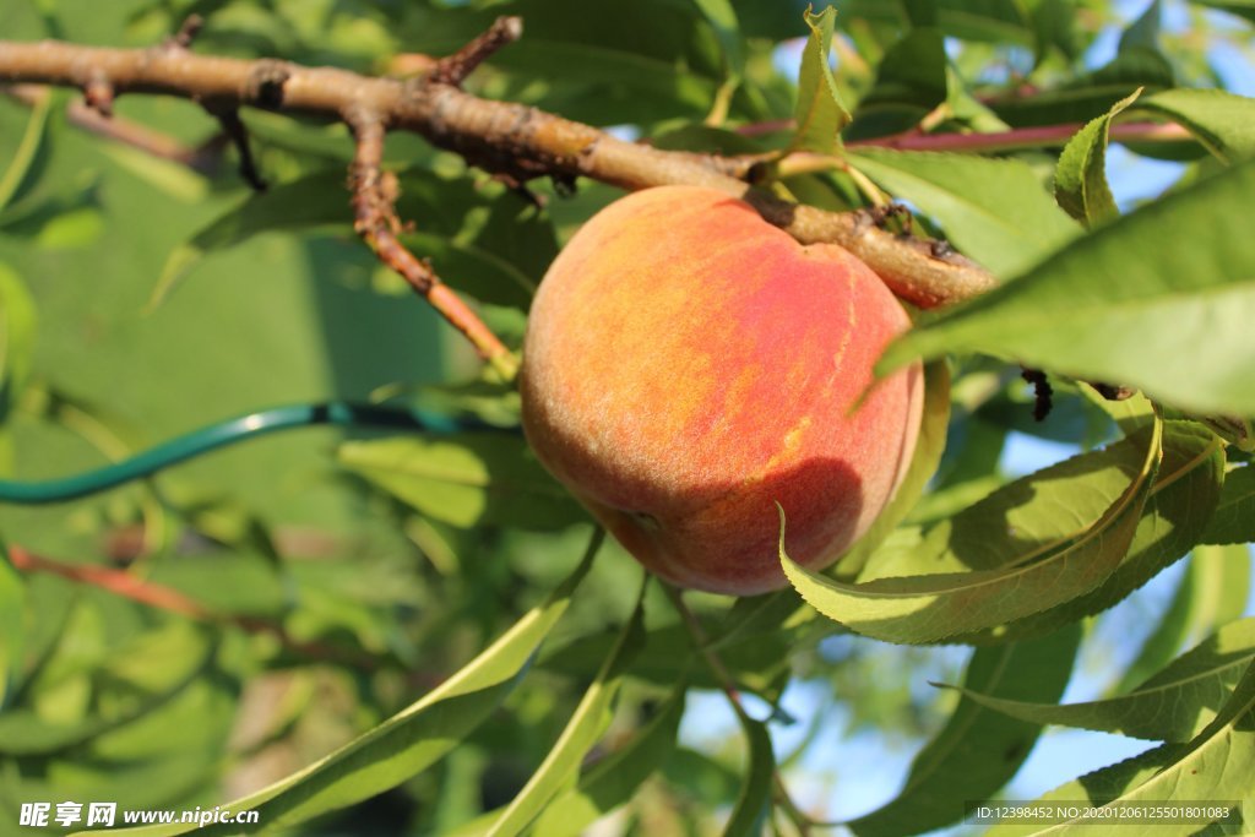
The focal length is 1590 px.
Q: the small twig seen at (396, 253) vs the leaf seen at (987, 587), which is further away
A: The small twig.
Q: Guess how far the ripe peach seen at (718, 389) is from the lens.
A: 26.6 cm.
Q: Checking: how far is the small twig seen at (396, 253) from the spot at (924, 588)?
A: 12.6 cm.
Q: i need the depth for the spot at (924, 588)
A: 25.6 cm.
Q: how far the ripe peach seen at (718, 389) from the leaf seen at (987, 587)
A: 5.5 cm.
